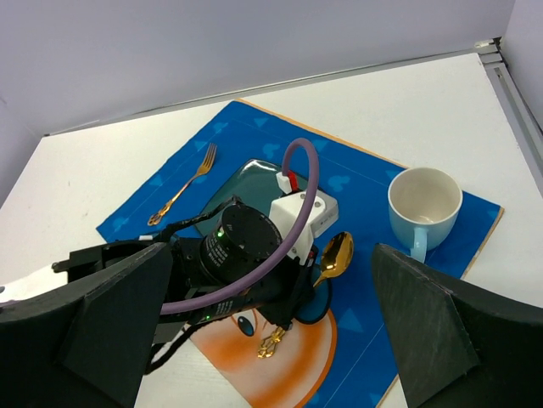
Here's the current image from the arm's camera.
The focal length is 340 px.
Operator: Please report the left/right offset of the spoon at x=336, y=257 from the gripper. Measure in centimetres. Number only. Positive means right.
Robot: 8.8
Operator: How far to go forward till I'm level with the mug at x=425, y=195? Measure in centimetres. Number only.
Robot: 21.5
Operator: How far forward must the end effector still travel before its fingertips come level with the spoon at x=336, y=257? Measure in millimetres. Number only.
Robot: 152
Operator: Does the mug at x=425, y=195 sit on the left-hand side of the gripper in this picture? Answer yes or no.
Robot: No
